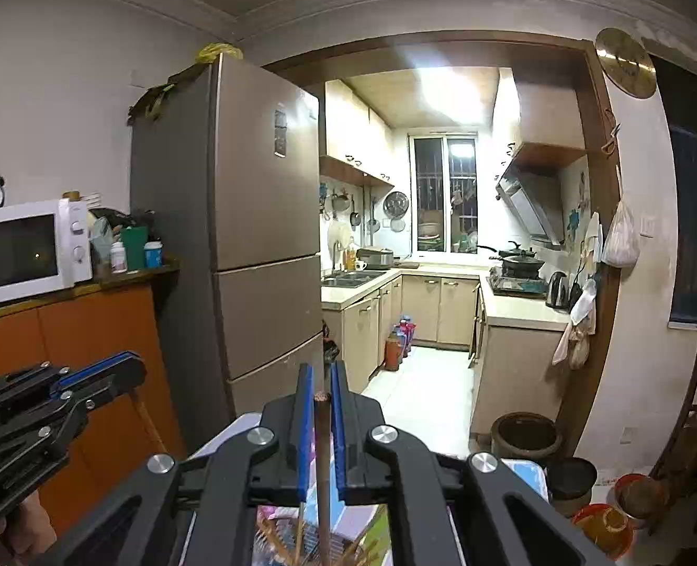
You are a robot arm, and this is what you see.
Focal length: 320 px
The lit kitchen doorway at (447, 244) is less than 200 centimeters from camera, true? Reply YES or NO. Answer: NO
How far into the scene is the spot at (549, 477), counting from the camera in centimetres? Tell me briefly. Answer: Around 107 centimeters.
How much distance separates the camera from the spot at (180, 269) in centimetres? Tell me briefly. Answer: 96 centimeters, roughly.
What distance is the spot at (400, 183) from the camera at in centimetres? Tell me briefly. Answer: Maybe 340 centimeters.
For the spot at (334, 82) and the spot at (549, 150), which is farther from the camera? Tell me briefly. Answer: The spot at (334, 82) is deeper.
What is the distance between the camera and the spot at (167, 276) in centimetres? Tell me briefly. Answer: It's roughly 100 centimeters from the lens.
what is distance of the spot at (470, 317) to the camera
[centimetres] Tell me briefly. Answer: The spot at (470, 317) sits about 292 centimeters away.
